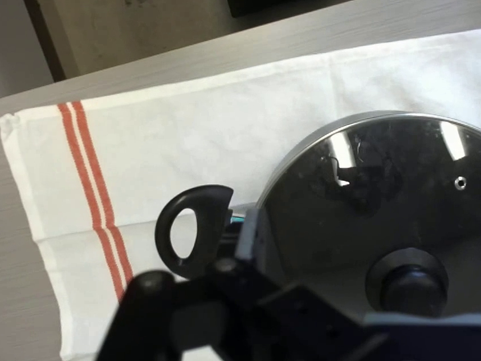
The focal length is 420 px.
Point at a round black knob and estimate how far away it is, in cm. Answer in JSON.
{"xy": [414, 293], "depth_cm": 29.5}
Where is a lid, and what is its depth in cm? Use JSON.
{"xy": [388, 191], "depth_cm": 32.6}
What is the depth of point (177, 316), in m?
0.101
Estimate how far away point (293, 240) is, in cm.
34.0
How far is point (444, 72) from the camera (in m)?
0.419
